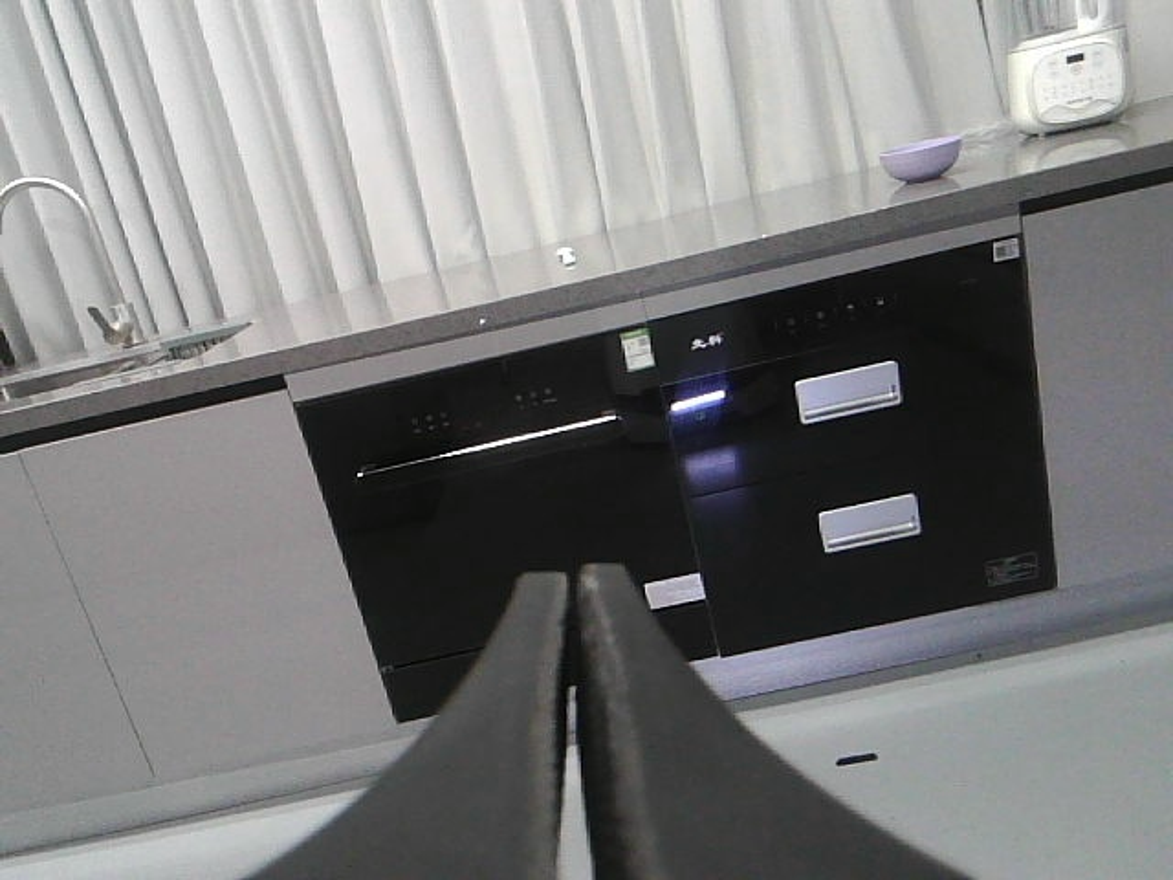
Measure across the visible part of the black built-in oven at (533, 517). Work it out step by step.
Physical span ≈ 57.2 cm
Edges: (347, 562), (676, 483)
Span in the image = √((676 − 347)² + (562 − 483)²) = 338 px
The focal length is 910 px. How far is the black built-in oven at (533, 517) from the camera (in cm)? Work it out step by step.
Distance from the camera = focal length × physical span ÷ span in the image = 910 × 57.2 ÷ 338 = 154.0 cm
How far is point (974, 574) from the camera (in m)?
1.579
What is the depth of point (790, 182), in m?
1.997
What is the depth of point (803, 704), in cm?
162.8
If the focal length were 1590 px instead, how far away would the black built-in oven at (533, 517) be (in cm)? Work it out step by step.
Distance from the camera = focal length × physical span ÷ span in the image = 1590 × 57.2 ÷ 338 = 269.1 cm
